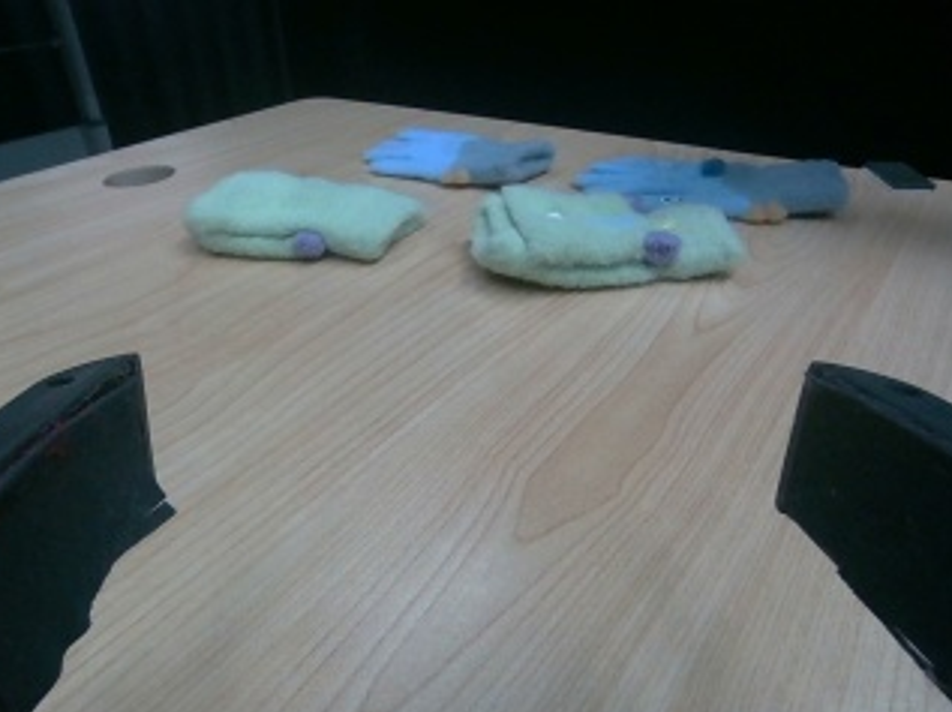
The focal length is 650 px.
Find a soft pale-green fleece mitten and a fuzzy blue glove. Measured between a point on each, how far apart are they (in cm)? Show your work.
Soft pale-green fleece mitten: at (280, 217), depth ≈ 32.2 cm
Fuzzy blue glove: at (761, 193), depth ≈ 33.0 cm
Gap in the image plane ≈ 24.3 cm
Depth gap = 33.0 − 32.2 = 0.8 cm
Total distance = √(gap in the image plane² + depth gap²) = √(24.3² + 0.8²) = 24.3 cm
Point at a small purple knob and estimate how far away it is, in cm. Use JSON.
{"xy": [665, 244], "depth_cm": 27.4}
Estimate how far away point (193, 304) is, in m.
0.290
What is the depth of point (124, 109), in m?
1.577
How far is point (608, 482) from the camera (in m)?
0.185
